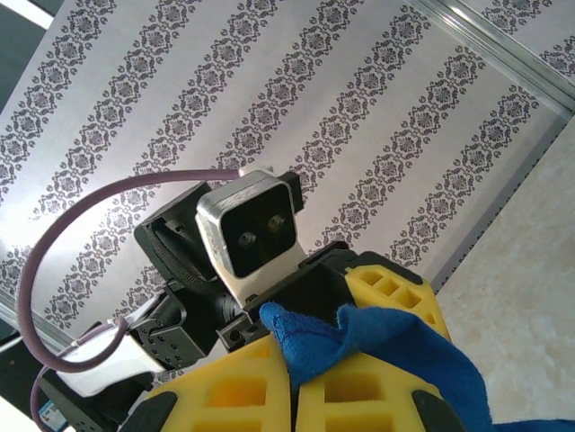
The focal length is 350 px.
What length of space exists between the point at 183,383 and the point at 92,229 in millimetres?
803

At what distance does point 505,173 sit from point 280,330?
78.5 cm

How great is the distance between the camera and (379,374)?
69mm

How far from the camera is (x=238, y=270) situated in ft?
0.61

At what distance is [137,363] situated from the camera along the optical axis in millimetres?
340

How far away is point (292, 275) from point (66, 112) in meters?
0.75

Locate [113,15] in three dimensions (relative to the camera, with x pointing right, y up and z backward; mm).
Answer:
(-352, 412, -707)

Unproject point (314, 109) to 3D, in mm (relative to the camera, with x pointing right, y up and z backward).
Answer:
(55, 224, -719)

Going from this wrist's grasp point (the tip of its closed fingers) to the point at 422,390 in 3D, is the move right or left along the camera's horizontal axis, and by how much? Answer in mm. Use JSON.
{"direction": "right", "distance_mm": 24}

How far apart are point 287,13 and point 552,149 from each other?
1.831 feet

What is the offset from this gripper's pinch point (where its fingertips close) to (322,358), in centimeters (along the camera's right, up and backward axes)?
(0.7, 0.7, 2.1)

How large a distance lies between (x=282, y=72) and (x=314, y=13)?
12.9cm

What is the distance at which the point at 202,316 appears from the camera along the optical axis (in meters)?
0.28

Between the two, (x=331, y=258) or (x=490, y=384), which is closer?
(x=331, y=258)

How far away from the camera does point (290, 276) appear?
0.664 ft

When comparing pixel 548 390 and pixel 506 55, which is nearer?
pixel 548 390

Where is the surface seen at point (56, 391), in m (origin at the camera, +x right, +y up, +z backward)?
(-0.268, -0.198, -0.405)

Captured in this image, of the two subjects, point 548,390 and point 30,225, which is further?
point 30,225

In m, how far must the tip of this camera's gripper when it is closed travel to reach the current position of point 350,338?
0.02

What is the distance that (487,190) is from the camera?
721 millimetres

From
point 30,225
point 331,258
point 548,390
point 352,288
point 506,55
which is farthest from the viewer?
point 30,225

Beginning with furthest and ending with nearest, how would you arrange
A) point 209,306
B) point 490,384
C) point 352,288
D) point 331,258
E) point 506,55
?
point 506,55 → point 490,384 → point 209,306 → point 331,258 → point 352,288

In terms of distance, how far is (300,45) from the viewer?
0.71 m

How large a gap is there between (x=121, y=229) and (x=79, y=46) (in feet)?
1.26

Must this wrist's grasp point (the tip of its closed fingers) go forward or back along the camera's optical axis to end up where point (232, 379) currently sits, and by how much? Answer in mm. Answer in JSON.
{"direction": "back", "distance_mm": 23}

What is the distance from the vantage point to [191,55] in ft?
2.34

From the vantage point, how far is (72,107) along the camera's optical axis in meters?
0.73
